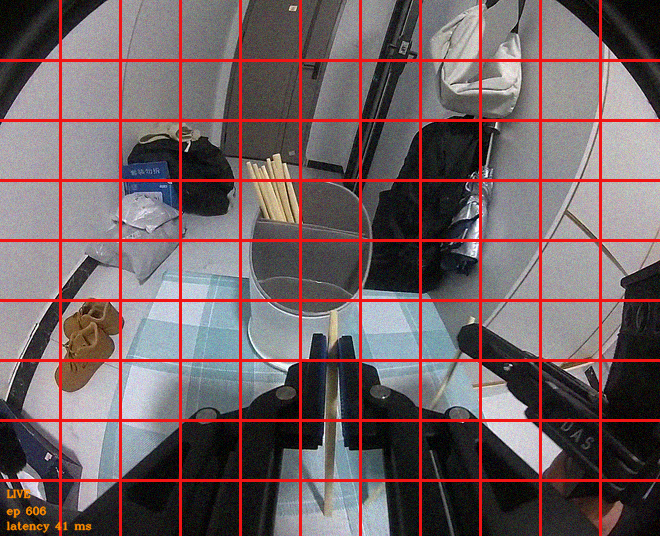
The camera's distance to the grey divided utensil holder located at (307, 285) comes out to 222 millimeters.
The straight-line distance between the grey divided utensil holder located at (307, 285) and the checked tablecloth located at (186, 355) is 166 millimeters.
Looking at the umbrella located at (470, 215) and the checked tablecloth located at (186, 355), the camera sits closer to the checked tablecloth.
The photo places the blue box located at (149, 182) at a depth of 907 millimeters.
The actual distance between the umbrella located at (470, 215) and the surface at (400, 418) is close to 449 millimeters.
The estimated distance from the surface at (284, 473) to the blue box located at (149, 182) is 1261 millimeters.
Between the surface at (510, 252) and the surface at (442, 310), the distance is 231 millimeters.
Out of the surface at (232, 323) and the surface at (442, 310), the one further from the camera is the surface at (442, 310).
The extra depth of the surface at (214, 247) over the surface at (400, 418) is 1001 millimeters.
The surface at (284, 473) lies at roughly 181 millimeters from the camera.
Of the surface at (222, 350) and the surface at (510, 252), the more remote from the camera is the surface at (510, 252).
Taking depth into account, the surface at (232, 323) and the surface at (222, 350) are 42 millimeters apart.
